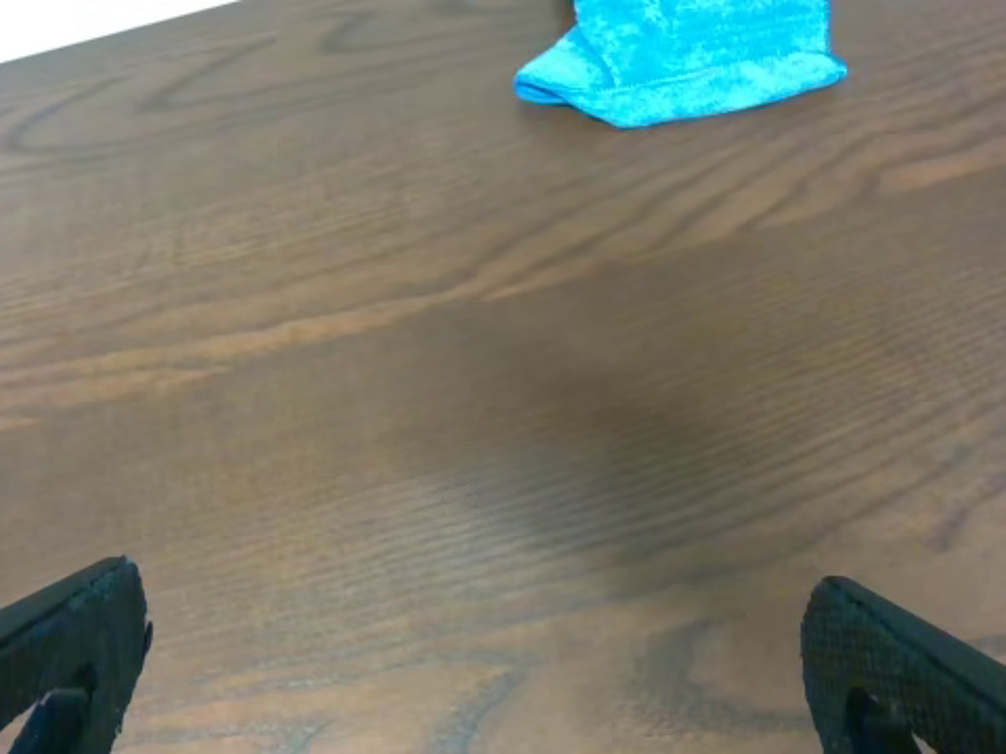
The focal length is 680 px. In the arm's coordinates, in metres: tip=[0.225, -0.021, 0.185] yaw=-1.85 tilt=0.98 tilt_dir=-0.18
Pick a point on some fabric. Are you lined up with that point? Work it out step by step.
Fabric: pixel (657, 61)
Going straight down, the gripper lands at: (549, 724)
Error right in the image ≈ 0.086 m
Error up in the image ≈ 0.358 m
Image right, in the arm's axes = (cos(yaw), sin(yaw)) = (cos(-1.85), sin(-1.85)) = (-0.276, -0.961)
Image up, in the arm's axes = (-sin(yaw), cos(yaw)) = (0.961, -0.276)
Move = error right × image right + error up × image up = 0.086 × (-0.276, -0.961) + 0.358 × (0.961, -0.276) = (0.320, -0.181) m
Goal = tip + move = (0.225, -0.021) + (0.320, -0.181) = (0.545, -0.202) m
Distance to move = √(0.320² + (-0.181)²) = 0.368 m
Lined up (within 0.02 m)? 0.368 ≥ 0.02, so no
